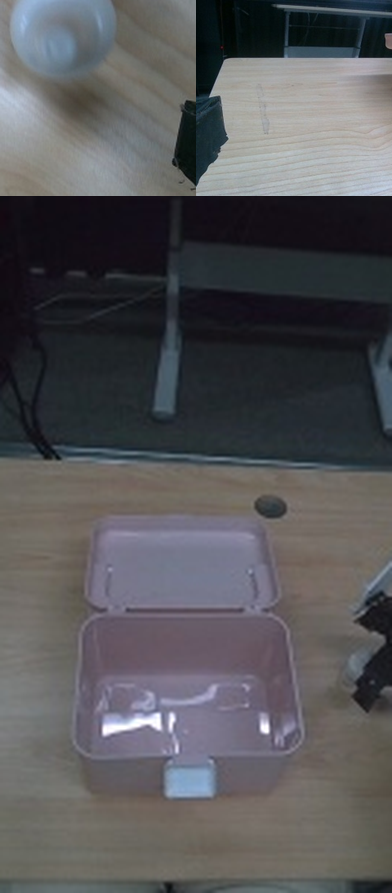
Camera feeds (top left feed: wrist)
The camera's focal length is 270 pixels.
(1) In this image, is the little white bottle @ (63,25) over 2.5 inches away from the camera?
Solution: Yep
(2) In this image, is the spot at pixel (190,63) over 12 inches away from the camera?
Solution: Nope
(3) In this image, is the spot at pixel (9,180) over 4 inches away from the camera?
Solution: Yep
